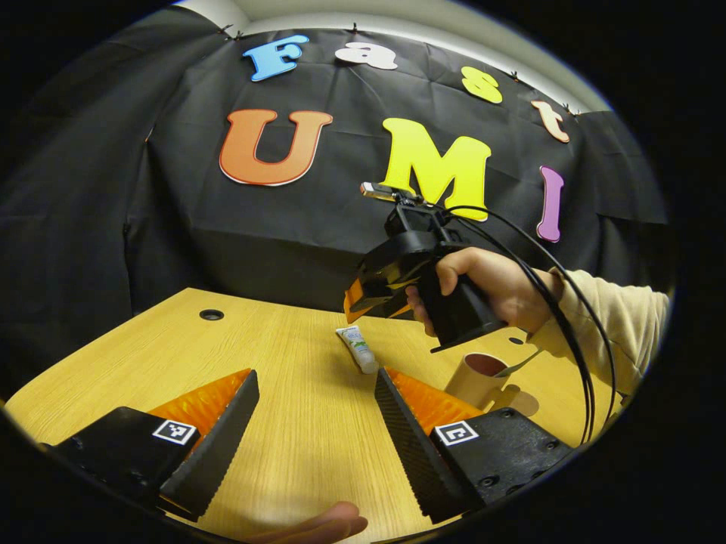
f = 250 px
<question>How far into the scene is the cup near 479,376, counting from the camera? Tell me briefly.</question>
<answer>Looking through the camera, the cup near 479,376 is about 233 millimeters away.</answer>
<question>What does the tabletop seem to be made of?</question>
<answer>It seems to be made of light-coloured wood or a wood-look laminate.</answer>
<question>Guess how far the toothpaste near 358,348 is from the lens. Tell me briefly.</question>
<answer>The depth of the toothpaste near 358,348 is 393 millimeters.</answer>
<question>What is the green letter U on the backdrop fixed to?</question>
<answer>The U is orange, not green; it's on black cloth.</answer>
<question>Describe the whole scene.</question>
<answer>A table holds a small tube and a cup, with two gripper jaws reaching in from the bottom of the view. On the right, a hand holds a black handheld gripper device with cables attached. Behind the table hangs a dark cloth decorated with large colourful letters.</answer>
